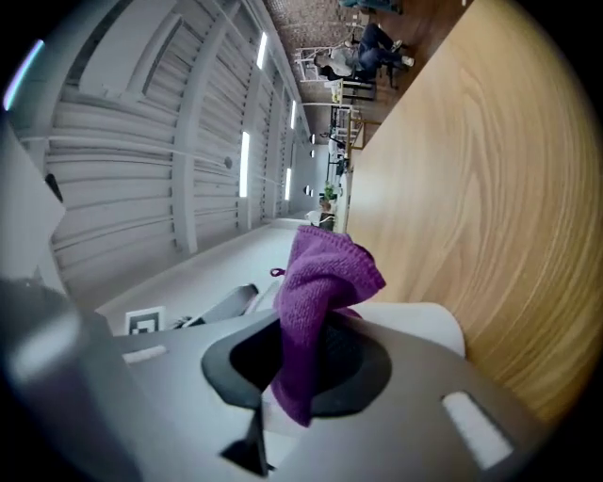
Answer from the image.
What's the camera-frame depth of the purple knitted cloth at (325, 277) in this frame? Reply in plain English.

About 2.9 inches from the camera.

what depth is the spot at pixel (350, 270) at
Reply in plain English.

The spot at pixel (350, 270) sits about 2.8 inches away.

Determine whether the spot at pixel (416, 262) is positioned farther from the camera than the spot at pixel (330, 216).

no

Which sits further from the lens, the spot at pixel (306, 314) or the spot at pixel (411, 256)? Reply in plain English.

The spot at pixel (411, 256) is deeper.

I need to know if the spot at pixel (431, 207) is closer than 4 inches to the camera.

no

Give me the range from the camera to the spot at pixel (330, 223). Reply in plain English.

Somewhere near 79.8 inches.

